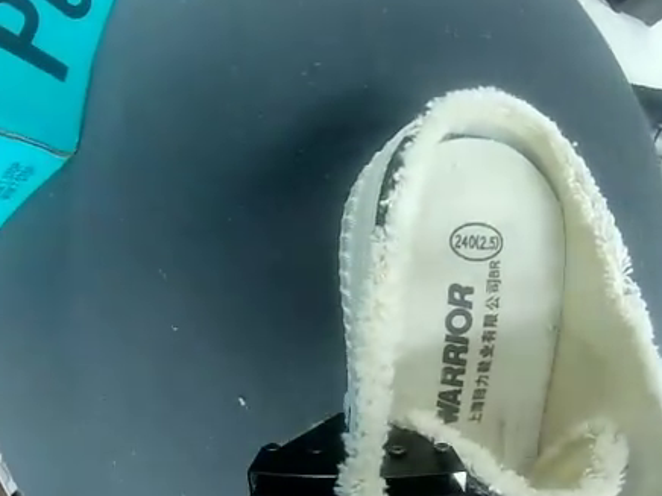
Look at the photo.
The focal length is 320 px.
Prompt: Along the viewing direction, how far away is the spot at pixel x=304, y=70 in inches?
Response: 5.5 inches

Prompt: Judging from the image, how far is the spot at pixel x=190, y=176 from the spot at pixel x=266, y=269 in inches?
Response: 2.4 inches

Prompt: What's the as-the-crow-flies distance from the spot at pixel x=304, y=70 to the spot at pixel x=110, y=208 in inches?
Response: 4.8 inches

Prompt: Give the depth of the spot at pixel x=550, y=331 relative to the camera. Give it in inches.
Response: 4.6 inches

Prompt: Check: the spot at pixel x=110, y=208 nearer than 10 inches to camera? Reply YES or NO.
Response: YES

